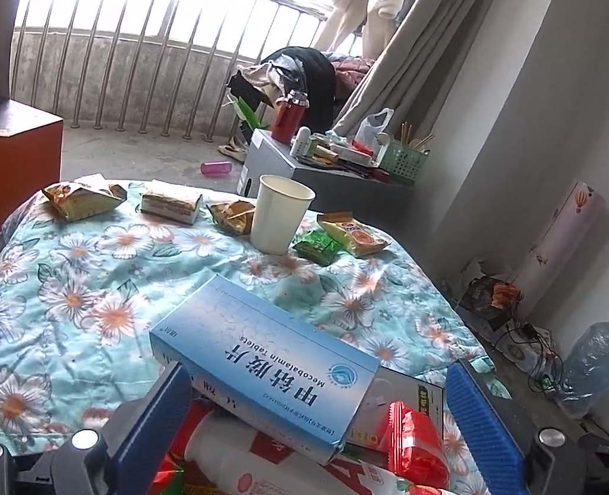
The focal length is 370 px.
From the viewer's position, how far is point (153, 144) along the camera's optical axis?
6.384 feet

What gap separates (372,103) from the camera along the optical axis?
1.401 meters

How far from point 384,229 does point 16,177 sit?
1301 millimetres

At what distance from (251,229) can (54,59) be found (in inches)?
81.51

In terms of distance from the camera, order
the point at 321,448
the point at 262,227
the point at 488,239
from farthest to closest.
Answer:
1. the point at 488,239
2. the point at 262,227
3. the point at 321,448

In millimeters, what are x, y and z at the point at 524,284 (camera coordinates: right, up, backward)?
(983, -153, -1420)

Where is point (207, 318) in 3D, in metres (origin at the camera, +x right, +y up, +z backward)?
(-0.061, -0.043, -0.220)

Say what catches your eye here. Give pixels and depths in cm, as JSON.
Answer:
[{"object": "floral bed", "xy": [92, 308], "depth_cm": 28.8}]

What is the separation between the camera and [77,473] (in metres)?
0.053

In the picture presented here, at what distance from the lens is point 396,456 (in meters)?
0.219

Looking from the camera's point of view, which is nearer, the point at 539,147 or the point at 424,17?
the point at 424,17

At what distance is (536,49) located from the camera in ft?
3.428

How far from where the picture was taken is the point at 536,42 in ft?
3.357

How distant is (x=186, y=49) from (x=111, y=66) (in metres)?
0.458

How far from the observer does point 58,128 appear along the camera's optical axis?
774 mm

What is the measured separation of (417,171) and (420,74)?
1.418ft

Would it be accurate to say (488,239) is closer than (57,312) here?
No

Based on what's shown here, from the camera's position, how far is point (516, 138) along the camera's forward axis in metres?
1.294
